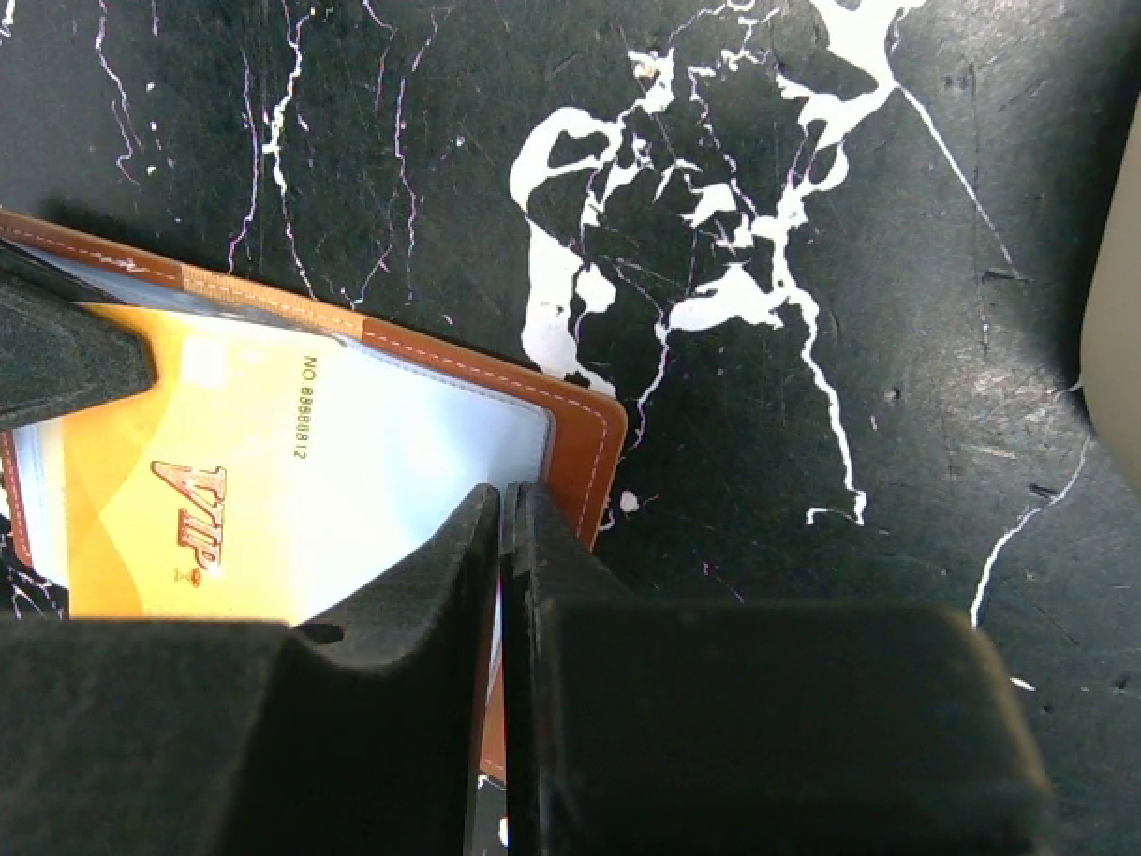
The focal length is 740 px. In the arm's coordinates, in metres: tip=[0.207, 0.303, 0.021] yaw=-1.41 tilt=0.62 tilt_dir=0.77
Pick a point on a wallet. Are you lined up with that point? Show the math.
Wallet: at (589, 424)
Where the gripper would land if it went straight down: (505, 493)
Offset right in the image ≈ 0.016 m
Offset up in the image ≈ 0.018 m
Image right, in the arm's axes = (cos(yaw), sin(yaw)) = (cos(-1.41), sin(-1.41)) = (0.160, -0.987)
Image up, in the arm's axes = (-sin(yaw), cos(yaw)) = (0.987, 0.160)
Move = offset right × image right + offset up × image up = 0.016 × (0.160, -0.987) + 0.018 × (0.987, 0.160) = (0.020, -0.013) m
New position = tip + move = (0.207, 0.303) + (0.020, -0.013) = (0.227, 0.290) m
Distance to move = √(0.020² + (-0.013)²) = 0.024 m
Lined up (within 0.02 m)? 0.024 ≥ 0.02, so no
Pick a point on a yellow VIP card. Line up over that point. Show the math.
Yellow VIP card: at (197, 489)
Where the gripper would land if it went straight down: (505, 493)
Offset right in the image ≈ -0.071 m
Offset up in the image ≈ -0.007 m
Image right, in the arm's axes = (cos(yaw), sin(yaw)) = (cos(-1.41), sin(-1.41)) = (0.160, -0.987)
Image up, in the arm's axes = (-sin(yaw), cos(yaw)) = (0.987, 0.160)
Move = offset right × image right + offset up × image up = -0.071 × (0.160, -0.987) + (-0.007) × (0.987, 0.160) = (-0.018, 0.069) m
New position = tip + move = (0.207, 0.303) + (-0.018, 0.069) = (0.189, 0.372) m
Distance to move = √((-0.018)² + 0.069²) = 0.071 m
Lined up before moving (within 0.02 m)? 0.071 ≥ 0.02, so no
